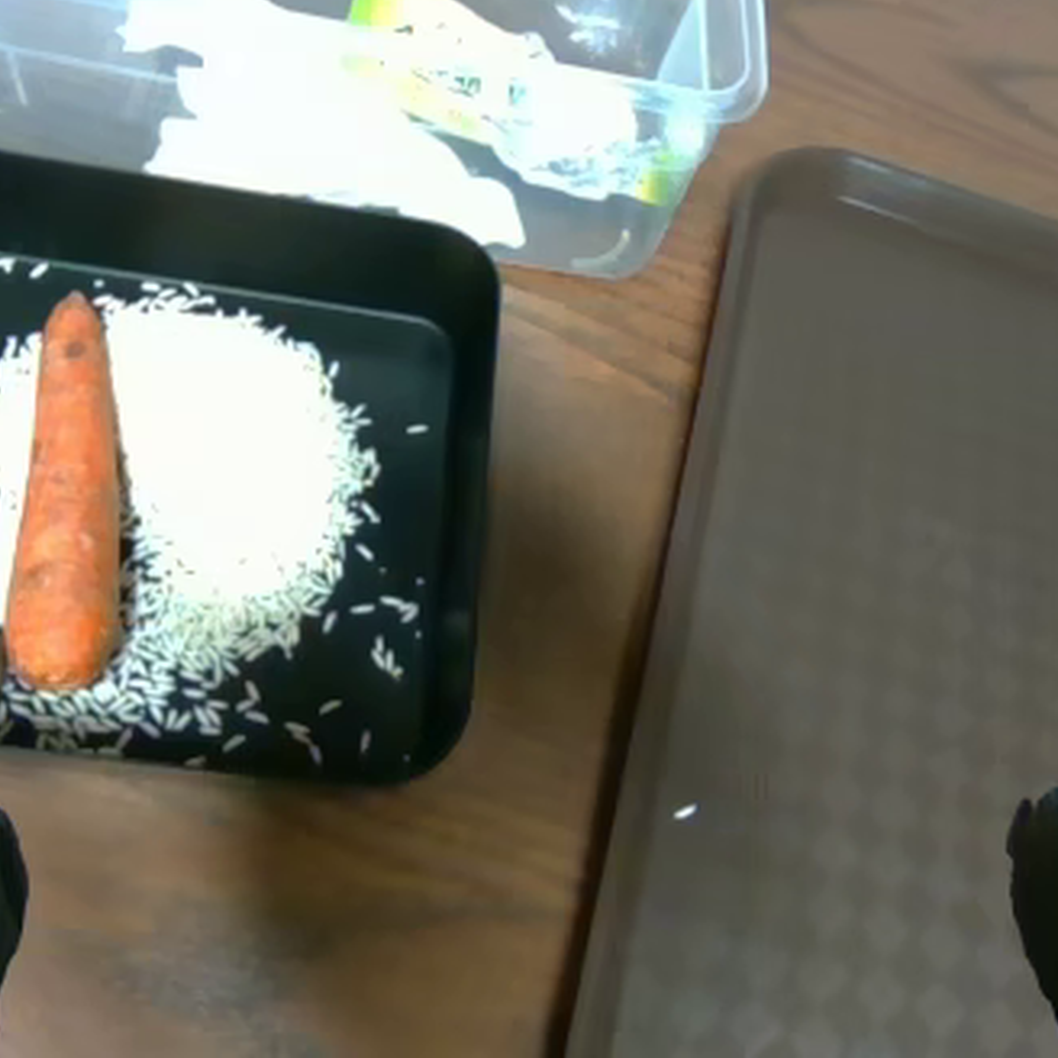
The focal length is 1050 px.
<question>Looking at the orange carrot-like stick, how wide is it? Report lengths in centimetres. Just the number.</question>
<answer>2.4</answer>
